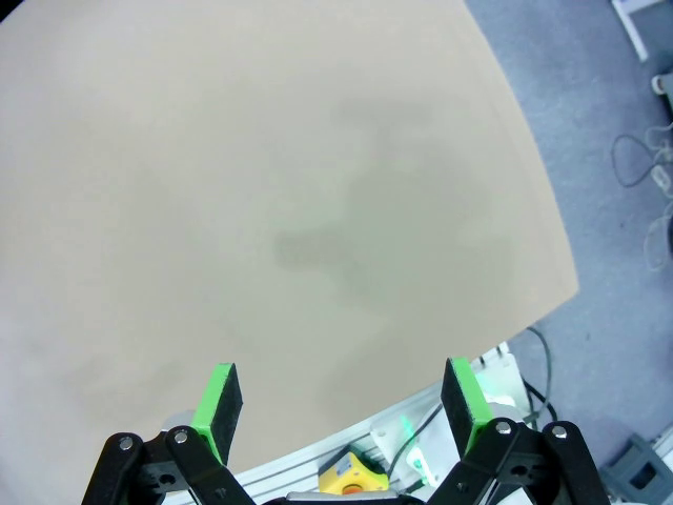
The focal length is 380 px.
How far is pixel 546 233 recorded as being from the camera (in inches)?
13.89

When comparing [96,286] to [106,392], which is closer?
[96,286]

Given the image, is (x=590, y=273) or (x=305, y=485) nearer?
(x=305, y=485)

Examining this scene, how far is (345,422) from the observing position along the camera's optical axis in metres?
0.37

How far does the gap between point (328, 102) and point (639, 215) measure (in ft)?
5.66

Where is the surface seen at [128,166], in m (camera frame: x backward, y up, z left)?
(-0.301, 0.084, 0.185)

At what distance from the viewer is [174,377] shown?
0.34 metres

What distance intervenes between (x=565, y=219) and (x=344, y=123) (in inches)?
51.99

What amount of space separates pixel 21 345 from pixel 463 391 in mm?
453

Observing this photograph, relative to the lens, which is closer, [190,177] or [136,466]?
[136,466]

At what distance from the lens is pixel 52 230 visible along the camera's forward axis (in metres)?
0.30

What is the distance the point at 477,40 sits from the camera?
1.006 ft

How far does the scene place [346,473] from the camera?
1.587 feet

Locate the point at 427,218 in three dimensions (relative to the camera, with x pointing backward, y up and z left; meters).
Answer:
(-0.337, 0.039, -0.082)

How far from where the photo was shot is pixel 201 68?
290mm

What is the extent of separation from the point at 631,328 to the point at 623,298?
0.20 meters

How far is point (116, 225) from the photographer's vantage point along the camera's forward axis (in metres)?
0.31

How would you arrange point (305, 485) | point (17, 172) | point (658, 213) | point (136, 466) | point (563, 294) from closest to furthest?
1. point (136, 466)
2. point (17, 172)
3. point (563, 294)
4. point (305, 485)
5. point (658, 213)

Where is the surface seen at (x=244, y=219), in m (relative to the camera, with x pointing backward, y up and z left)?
(-0.322, 0.036, 0.079)

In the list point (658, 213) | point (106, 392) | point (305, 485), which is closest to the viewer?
point (106, 392)

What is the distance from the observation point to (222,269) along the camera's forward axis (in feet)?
1.08

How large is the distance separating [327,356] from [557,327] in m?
1.39

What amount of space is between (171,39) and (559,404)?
187.4cm
